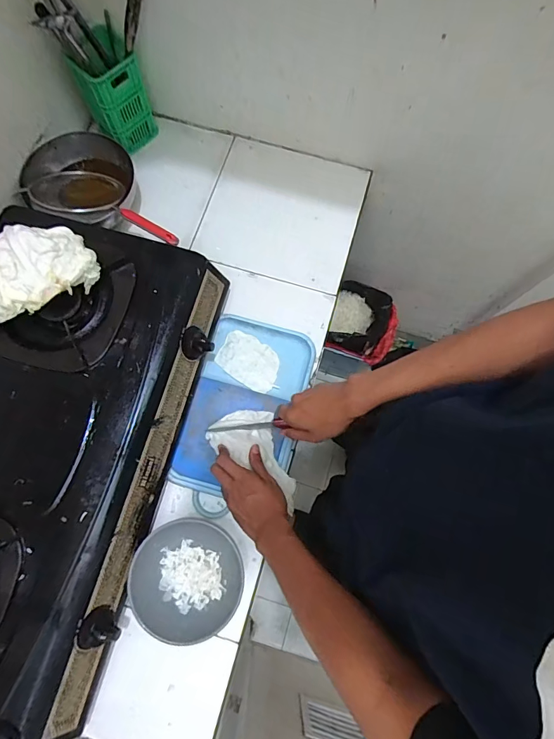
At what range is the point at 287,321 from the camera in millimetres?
762

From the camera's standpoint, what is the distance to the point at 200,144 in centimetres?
85.8

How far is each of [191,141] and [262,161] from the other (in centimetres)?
15.2

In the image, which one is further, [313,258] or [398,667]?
[313,258]

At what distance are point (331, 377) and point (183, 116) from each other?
953 millimetres

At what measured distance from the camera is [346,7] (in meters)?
0.57

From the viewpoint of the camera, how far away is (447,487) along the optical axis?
13.98 inches

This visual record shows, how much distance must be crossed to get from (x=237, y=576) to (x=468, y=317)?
103.6cm

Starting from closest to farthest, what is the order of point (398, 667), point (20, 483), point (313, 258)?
1. point (398, 667)
2. point (20, 483)
3. point (313, 258)

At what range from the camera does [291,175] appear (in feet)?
2.93

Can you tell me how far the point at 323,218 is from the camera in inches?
31.03

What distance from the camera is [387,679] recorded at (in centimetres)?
31.4

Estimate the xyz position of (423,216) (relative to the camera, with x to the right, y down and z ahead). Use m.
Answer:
(0.341, -0.357, 0.948)

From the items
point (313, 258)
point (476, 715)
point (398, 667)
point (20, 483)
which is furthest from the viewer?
point (313, 258)

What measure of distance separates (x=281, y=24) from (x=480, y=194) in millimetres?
505

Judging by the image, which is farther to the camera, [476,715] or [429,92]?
[429,92]

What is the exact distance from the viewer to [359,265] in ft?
3.81

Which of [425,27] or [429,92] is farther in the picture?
[429,92]

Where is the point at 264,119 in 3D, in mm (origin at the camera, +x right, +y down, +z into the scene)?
(-25, -485, 787)

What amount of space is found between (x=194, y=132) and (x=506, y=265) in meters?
0.81

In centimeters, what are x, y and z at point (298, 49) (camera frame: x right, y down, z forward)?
(3.4, -50.9, 64.5)

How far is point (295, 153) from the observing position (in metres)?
0.84

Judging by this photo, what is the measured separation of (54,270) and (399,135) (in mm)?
645
